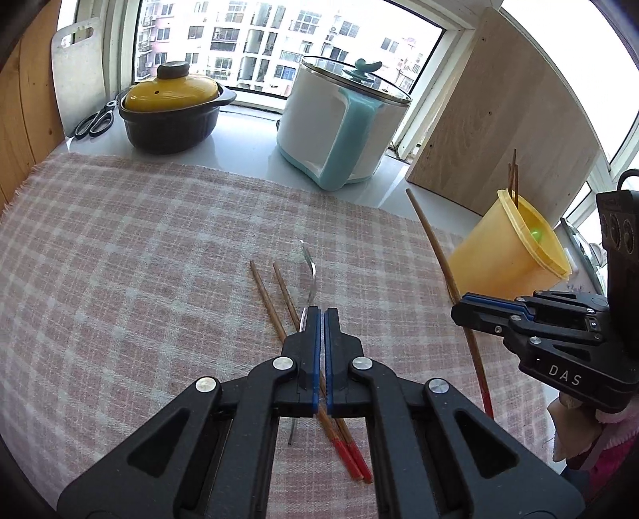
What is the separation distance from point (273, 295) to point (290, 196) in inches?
5.39

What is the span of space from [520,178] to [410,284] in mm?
424

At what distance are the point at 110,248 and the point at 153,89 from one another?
0.691 feet

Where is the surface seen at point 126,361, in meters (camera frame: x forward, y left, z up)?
(0.136, 0.154, -0.087)

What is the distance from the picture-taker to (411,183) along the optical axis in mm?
438

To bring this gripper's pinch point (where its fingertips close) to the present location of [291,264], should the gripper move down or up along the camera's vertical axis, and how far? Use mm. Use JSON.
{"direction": "up", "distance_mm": 23}

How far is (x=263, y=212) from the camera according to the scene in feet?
0.891

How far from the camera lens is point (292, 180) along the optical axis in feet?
1.060

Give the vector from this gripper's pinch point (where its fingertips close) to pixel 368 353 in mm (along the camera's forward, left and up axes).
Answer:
(81, -44, -60)

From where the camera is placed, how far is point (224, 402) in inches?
2.43

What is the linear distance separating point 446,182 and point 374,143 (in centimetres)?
22.5

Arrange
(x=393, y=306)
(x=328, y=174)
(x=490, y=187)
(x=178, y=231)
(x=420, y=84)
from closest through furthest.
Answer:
(x=178, y=231) → (x=393, y=306) → (x=328, y=174) → (x=420, y=84) → (x=490, y=187)

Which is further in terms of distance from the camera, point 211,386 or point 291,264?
point 291,264

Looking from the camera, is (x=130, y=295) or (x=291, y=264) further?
(x=291, y=264)

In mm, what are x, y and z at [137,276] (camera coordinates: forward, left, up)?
(179, 167, -23)

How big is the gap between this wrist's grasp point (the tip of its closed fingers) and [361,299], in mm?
123

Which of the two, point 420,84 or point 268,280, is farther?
point 420,84

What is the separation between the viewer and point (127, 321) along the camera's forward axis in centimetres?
15.4

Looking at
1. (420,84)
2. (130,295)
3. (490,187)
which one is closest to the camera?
(130,295)

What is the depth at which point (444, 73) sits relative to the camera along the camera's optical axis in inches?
12.77

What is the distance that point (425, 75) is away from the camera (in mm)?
363

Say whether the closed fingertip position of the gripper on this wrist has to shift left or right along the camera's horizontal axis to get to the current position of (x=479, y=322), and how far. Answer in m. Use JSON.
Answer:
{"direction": "right", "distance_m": 0.103}

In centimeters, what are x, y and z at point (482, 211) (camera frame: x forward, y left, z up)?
(47.4, -37.3, 9.4)

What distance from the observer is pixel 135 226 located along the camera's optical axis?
205 millimetres

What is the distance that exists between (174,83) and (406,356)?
431mm

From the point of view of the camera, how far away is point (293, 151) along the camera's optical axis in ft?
1.044

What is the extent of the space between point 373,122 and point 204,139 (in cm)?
24.9
